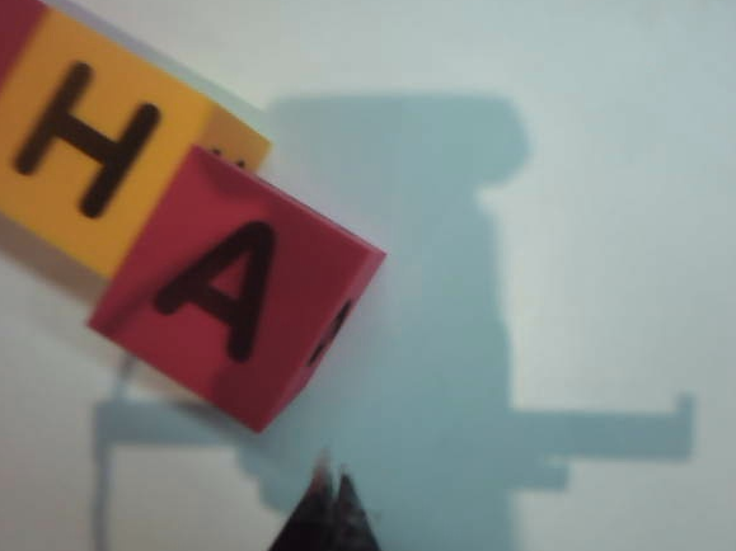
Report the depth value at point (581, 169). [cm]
17.7
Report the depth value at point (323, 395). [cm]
18.4
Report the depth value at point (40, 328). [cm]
19.0
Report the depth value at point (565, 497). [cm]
18.0
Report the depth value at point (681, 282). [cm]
17.5
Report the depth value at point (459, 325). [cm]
18.0
